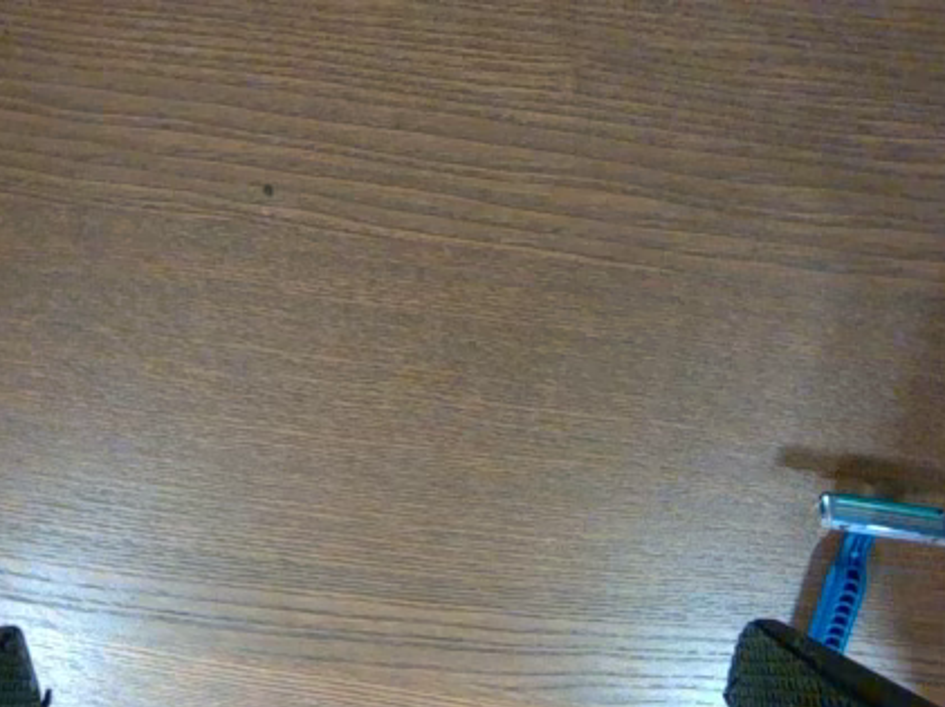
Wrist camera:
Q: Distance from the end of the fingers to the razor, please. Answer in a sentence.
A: From the end effector fingertips to the razor it is 21.5cm.
